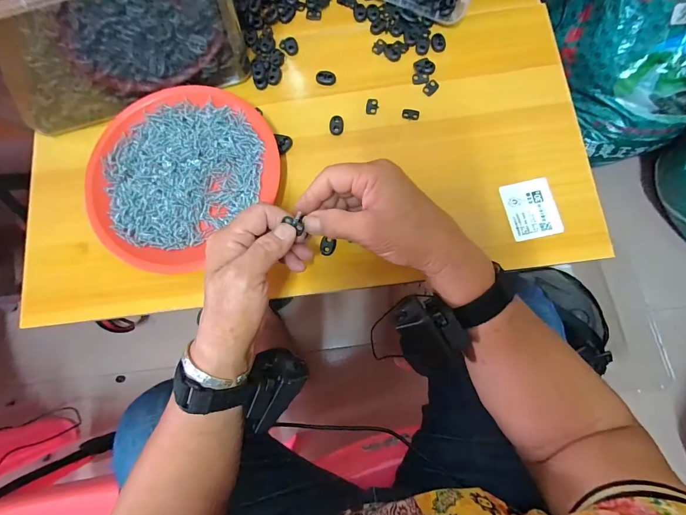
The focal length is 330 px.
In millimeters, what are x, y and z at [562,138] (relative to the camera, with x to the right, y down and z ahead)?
(228, -124, 339)

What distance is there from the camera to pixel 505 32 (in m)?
0.39

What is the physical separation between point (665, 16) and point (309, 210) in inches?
32.24

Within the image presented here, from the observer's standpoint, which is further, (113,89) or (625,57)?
(625,57)

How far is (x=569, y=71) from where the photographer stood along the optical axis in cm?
72.3

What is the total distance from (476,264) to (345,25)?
320 mm

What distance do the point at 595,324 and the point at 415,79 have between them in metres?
0.72

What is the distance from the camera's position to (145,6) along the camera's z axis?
0.35m

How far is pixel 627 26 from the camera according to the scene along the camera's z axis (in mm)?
623

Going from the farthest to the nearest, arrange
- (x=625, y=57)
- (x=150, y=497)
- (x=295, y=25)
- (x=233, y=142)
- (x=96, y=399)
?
(x=96, y=399) > (x=625, y=57) > (x=295, y=25) > (x=233, y=142) > (x=150, y=497)

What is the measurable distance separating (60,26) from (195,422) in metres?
0.46

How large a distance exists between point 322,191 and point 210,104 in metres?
0.19

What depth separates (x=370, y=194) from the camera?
0.796 ft

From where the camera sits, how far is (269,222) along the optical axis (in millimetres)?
254

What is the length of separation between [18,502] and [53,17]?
2.195 ft

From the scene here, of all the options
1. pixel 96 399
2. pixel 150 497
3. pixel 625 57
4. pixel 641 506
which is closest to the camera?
pixel 641 506

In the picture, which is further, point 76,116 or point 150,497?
point 76,116

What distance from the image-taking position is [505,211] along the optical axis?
33.1cm

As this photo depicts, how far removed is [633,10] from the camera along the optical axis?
611mm

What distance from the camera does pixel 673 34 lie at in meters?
0.61

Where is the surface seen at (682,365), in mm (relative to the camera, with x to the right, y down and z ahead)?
(793, 251, 761)

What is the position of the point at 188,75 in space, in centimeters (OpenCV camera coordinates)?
(-16.6, -19.4, 34.9)

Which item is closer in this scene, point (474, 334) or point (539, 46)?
point (474, 334)
